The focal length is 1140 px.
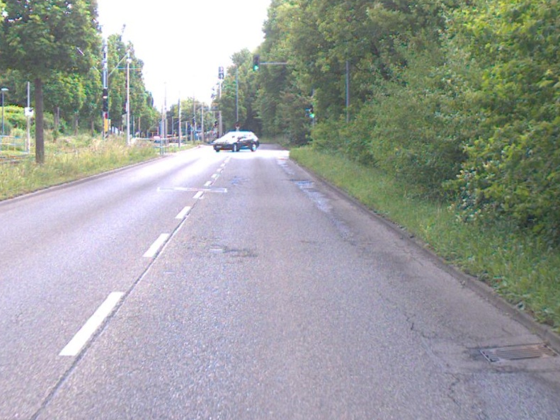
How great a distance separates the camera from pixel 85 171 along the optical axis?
37.3 m

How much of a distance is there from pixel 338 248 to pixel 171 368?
26.5ft

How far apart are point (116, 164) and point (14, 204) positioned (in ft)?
73.0

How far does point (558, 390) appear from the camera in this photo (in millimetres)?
7041

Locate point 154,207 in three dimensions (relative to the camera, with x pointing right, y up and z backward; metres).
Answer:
(-2.54, 0.05, -23.26)

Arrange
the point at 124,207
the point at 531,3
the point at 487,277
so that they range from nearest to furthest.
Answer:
the point at 531,3 < the point at 487,277 < the point at 124,207

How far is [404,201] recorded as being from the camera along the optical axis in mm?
20758

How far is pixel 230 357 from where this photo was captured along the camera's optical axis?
7.91m

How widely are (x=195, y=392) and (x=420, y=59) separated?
16.1m

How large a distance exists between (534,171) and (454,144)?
22.1 feet

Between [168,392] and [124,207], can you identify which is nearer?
[168,392]

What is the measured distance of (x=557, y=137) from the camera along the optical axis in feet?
32.1

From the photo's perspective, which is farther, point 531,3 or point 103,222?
point 103,222

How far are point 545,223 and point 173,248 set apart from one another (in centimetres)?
516

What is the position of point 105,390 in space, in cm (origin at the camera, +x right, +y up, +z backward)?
(-104, -102, -689)

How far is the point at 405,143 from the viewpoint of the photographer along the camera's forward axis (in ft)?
75.5

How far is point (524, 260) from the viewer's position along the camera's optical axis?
35.0 feet

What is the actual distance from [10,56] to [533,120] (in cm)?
2547

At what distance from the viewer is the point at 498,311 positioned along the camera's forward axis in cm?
999

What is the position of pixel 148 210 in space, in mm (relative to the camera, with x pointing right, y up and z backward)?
(-2547, -11, -22180)

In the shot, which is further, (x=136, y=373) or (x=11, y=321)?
(x=11, y=321)

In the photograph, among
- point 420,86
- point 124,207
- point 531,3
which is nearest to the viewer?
point 531,3

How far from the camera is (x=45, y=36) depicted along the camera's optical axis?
3181 centimetres
